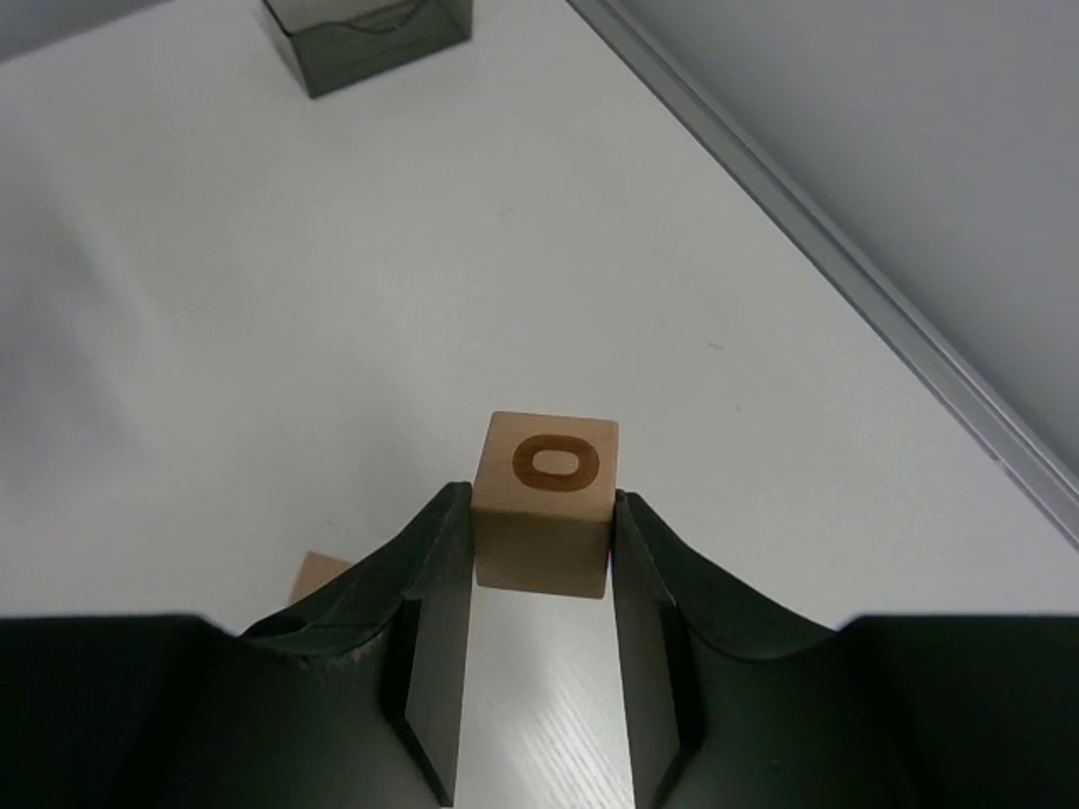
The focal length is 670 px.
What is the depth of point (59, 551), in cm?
40.4
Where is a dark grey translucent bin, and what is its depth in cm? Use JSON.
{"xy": [334, 42], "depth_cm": 50.2}
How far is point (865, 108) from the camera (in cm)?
49.2
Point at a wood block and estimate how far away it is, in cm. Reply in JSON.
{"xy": [545, 479], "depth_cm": 13.8}
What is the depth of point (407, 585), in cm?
9.1
